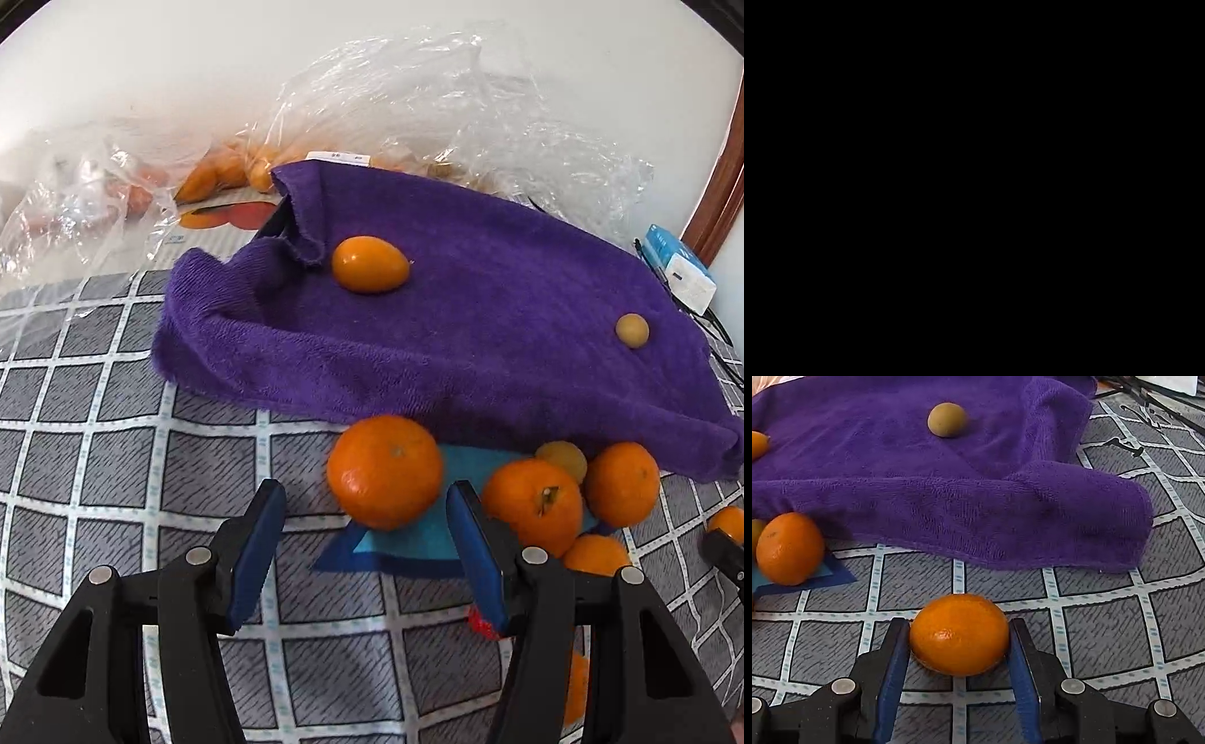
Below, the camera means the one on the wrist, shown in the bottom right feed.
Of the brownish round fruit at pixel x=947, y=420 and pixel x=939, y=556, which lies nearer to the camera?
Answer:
pixel x=939, y=556
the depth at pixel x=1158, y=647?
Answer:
0.117 meters
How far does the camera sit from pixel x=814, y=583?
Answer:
0.155 meters
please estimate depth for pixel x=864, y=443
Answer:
0.223 meters
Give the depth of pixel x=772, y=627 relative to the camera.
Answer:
0.139 meters
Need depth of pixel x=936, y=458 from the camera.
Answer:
0.199 meters
